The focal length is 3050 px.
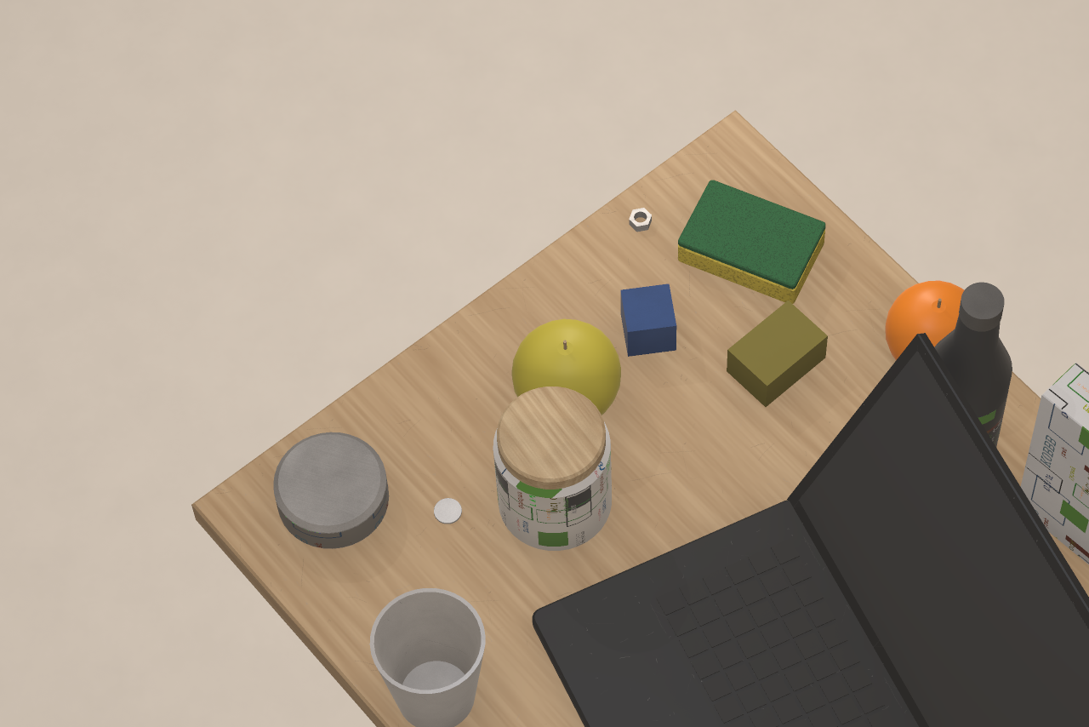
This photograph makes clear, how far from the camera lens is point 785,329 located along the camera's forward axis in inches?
92.18

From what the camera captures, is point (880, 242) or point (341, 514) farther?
point (880, 242)

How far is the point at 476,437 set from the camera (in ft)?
7.684

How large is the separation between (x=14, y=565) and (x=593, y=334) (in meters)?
1.227

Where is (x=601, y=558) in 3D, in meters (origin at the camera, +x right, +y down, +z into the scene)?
(0.043, 0.146, 2.288)

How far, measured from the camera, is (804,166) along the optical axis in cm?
356.1

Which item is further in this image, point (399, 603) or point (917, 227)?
point (917, 227)

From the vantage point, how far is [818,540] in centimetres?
227.2

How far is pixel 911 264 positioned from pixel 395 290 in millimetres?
591

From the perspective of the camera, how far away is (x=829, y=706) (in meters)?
2.211

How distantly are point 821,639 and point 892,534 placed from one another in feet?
0.323

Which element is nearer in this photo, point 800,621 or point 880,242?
point 800,621

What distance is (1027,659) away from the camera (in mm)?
2103

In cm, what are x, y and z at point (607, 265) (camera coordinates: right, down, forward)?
(5.0, -7.8, 241.5)

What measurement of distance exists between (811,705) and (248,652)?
1184 mm

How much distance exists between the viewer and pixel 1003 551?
6.927 feet

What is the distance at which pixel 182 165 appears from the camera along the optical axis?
3588 millimetres
